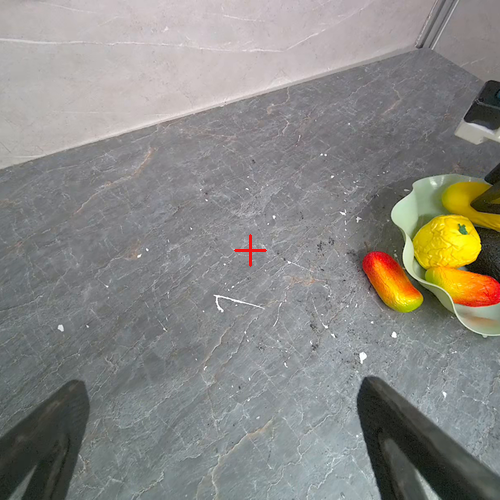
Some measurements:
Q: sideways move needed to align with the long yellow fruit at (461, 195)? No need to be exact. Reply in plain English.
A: From here, 33cm right.
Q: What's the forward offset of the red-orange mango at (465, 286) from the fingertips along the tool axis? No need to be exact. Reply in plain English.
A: It's 22cm.
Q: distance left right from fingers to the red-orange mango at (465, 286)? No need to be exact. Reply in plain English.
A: From here, 30cm right.
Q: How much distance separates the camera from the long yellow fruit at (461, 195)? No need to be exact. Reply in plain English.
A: Close to 38cm.
